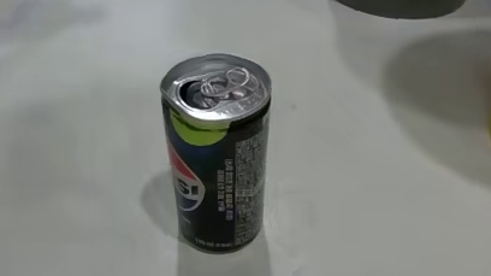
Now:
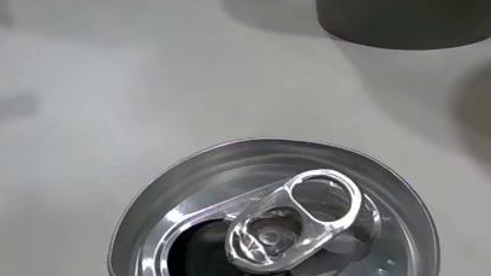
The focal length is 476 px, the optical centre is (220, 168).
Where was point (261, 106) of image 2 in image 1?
[260, 42]
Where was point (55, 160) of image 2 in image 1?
[115, 57]
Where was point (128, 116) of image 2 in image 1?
[167, 34]
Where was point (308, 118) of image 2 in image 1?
[290, 55]
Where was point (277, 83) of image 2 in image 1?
[276, 27]
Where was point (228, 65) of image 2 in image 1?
[245, 7]
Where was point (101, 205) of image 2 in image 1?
[143, 89]
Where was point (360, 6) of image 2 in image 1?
out of view
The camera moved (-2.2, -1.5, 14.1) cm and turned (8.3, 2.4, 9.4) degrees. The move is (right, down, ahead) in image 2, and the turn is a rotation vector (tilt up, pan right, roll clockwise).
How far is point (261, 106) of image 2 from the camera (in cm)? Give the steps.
Match in image 1: (260, 42)
Lens distortion: small
Without the rotation = (260, 42) rotated by (-8.3, -2.4, -9.4) degrees = (224, 110)
Parallax in x = 224 − 261 = -37 px
Pixels from centre = 224 − 220 = 4 px
Depth = (focal length × move right − pixels from centre × move ahead) ÷ parallax = (476 × (-2.2) − 4 × 14.1) ÷ (-37) = (-1047.2 − 56.4) ÷ (-37) = -1103.6 ÷ (-37) = 29.8 cm
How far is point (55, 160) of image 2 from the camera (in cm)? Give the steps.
Match in image 1: (115, 57)
Lens distortion: small
Without the rotation = (115, 57) rotated by (-8.3, -2.4, -9.4) degrees = (85, 147)
Parallax in x = 85 − 55 = 30 px
Pixels from centre = 85 − 220 = -135 px
Depth = (focal length × move right − pixels from centre × move ahead) ÷ parallax = (476 × (-2.2) − (-135) × 14.1) ÷ 30 = (-1047.2 − (-1903.5)) ÷ 30 = 856.3 ÷ 30 = 28.5 cm
